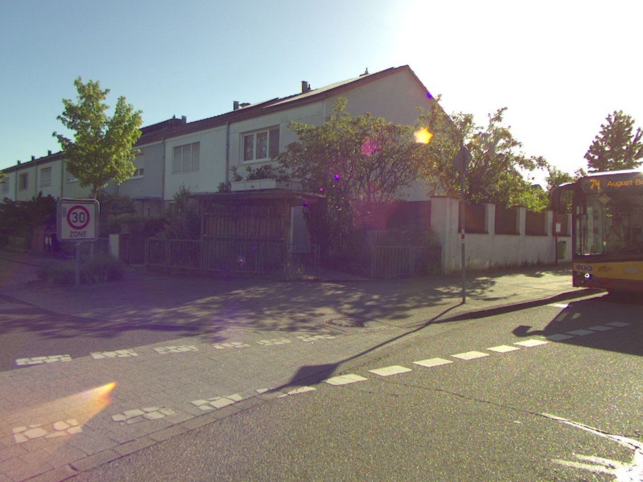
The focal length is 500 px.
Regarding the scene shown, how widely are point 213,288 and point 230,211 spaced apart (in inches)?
121

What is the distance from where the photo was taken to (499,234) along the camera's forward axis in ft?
58.7

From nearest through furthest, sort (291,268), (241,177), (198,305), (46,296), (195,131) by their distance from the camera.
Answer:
(198,305) < (46,296) < (291,268) < (241,177) < (195,131)

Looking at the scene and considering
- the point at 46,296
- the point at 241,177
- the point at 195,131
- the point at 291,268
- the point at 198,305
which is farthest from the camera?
the point at 195,131

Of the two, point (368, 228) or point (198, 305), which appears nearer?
point (198, 305)

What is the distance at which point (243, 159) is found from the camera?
22352mm

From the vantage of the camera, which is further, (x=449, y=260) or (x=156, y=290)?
(x=449, y=260)

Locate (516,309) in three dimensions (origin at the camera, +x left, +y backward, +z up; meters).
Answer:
(-3.92, -10.70, -1.33)

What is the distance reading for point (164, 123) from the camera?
3343 centimetres

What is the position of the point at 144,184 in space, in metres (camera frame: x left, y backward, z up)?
(10.41, -28.53, 3.17)

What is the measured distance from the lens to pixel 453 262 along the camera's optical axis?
15.7 m

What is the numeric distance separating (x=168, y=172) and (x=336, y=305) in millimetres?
19626

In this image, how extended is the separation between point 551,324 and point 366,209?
690cm

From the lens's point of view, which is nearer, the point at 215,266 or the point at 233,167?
the point at 215,266

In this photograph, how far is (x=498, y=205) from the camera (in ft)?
58.8

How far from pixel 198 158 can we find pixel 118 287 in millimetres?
14579

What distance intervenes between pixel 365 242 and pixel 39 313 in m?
11.5

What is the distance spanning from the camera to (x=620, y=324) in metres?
9.06

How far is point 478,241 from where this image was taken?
55.4 feet

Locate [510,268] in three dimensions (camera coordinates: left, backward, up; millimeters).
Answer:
(-6358, -17882, -899)

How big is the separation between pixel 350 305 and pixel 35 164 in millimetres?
37256

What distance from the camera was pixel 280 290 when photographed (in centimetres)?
1121

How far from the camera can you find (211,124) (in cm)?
2357
